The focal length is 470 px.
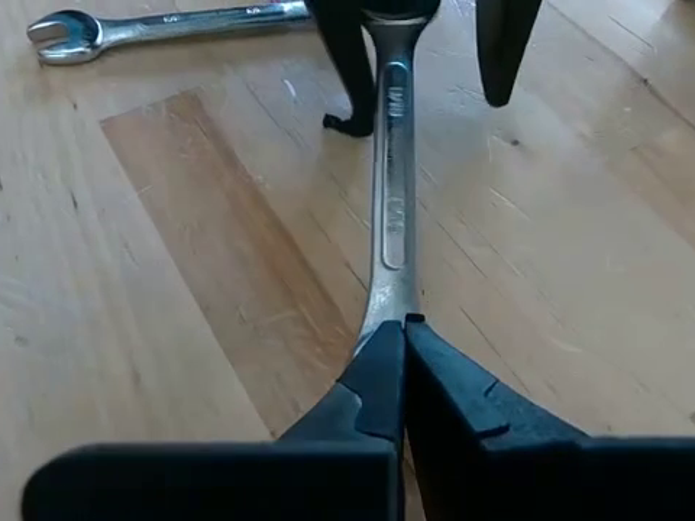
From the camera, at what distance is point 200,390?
0.326 feet

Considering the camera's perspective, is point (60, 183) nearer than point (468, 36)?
Yes

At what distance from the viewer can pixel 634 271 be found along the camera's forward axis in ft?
0.401

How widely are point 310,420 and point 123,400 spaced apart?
2.13 inches

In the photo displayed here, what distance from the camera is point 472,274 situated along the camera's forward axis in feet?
0.385

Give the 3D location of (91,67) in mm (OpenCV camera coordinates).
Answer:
(-74, -56, 137)

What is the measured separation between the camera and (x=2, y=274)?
107 mm

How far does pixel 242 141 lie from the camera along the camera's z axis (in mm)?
130

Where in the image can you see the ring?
[390, 303]

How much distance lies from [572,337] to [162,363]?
0.095 metres

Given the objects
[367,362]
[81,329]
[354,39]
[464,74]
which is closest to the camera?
[367,362]

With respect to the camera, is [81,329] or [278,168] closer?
[81,329]

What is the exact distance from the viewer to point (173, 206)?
0.119 metres

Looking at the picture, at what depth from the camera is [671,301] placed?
0.119 meters

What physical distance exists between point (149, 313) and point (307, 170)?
0.054m

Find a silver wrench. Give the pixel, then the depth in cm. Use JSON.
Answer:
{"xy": [393, 190], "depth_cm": 12.2}

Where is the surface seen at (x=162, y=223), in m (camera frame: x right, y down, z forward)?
(-0.045, -0.009, 0.116)

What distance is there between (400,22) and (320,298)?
9.1cm

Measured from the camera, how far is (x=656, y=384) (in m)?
0.109
